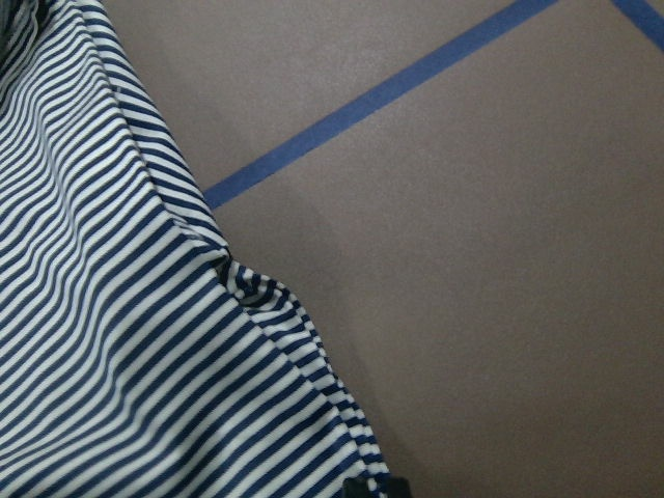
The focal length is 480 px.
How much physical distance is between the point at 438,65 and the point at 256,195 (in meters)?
0.092

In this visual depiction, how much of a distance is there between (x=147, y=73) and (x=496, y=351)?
0.645ft

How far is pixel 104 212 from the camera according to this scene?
17.7cm

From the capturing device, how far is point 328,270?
18.4 cm

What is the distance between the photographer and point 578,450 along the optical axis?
0.505 feet

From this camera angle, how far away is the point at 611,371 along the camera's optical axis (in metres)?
0.157

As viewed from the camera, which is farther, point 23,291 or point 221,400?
point 23,291

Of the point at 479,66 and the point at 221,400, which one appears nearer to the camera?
the point at 221,400

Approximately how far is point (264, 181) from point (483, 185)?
0.288ft

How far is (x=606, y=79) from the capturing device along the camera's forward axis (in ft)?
0.604

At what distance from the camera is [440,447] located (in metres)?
0.162

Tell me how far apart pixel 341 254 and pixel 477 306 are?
2.10 inches

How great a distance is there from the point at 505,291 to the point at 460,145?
5.9 centimetres

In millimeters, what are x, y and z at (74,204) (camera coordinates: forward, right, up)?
(185, -100, 16)

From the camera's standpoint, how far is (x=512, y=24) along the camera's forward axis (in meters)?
0.198

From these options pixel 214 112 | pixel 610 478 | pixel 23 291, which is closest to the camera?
pixel 610 478

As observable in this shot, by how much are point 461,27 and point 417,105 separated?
0.132ft

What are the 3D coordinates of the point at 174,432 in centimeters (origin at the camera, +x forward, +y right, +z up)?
(15.4, -5.1, -5.9)

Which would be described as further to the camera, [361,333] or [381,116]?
[381,116]

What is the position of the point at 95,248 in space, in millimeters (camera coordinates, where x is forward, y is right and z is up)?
(174, -86, 0)

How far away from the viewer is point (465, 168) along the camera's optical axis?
0.185 meters

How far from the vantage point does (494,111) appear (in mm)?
189

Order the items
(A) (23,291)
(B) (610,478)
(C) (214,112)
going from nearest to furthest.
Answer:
1. (B) (610,478)
2. (A) (23,291)
3. (C) (214,112)
